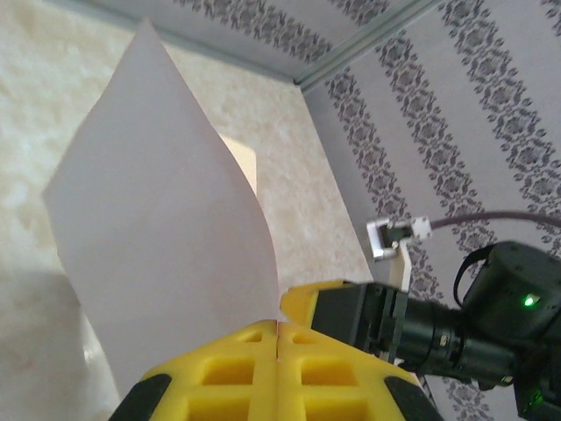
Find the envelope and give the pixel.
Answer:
[241,158]

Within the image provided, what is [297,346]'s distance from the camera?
3.00 inches

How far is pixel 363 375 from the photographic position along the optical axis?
0.213 feet

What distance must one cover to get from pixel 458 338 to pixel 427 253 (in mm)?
477

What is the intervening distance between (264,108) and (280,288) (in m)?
0.34

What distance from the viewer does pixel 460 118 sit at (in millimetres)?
666

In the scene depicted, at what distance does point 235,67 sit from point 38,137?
38.4 centimetres

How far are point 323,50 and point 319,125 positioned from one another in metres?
0.17

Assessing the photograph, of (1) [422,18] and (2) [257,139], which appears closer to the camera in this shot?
(2) [257,139]

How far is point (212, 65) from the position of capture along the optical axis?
0.56m

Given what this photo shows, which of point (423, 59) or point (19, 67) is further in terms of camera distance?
point (423, 59)

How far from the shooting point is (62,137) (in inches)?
13.11

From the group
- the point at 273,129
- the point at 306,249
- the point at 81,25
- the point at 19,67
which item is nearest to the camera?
the point at 19,67

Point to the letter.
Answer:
[166, 237]

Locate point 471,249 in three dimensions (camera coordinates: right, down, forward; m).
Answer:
(0.391, 0.072, 0.680)

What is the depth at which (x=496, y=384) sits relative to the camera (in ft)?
0.94

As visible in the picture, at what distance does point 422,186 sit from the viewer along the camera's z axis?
0.72 meters

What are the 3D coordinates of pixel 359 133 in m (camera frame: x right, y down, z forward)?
(0.194, -0.182, 0.787)

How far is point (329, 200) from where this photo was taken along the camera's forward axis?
709mm
